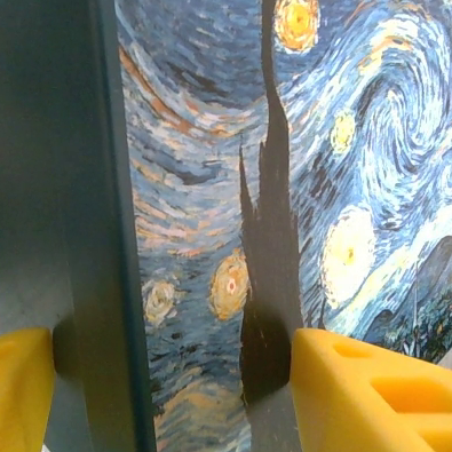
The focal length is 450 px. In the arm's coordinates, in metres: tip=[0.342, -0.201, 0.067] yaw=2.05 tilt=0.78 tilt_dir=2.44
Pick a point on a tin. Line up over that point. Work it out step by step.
Tin: at (319, 137)
Spot straight below the gripper: (170, 350)
Gap right in the picture ≈ 0.022 m
Gap up in the picture ≈ 0.044 m
Picture right, in the arm's axes = (cos(yaw), sin(yaw)) = (cos(2.05), sin(2.05)) = (-0.461, 0.887)
Picture up, in the arm's axes = (-sin(yaw), cos(yaw)) = (-0.887, -0.461)
Move = gap right · picture right + gap up · picture up = 0.022 · (-0.461, 0.887) + 0.044 · (-0.887, -0.461) = (-0.049, -0.001) m
New position = tip + move = (0.342, -0.201) + (-0.049, -0.001) = (0.293, -0.202) m
Distance to move = √((-0.049)² + (-0.001)²) = 0.049 m
Lined up before moving (within 0.02 m)? 0.049 ≥ 0.02, so no
